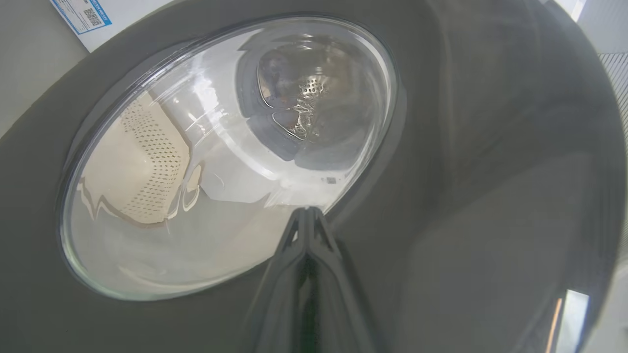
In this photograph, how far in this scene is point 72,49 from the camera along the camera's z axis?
1.439 feet
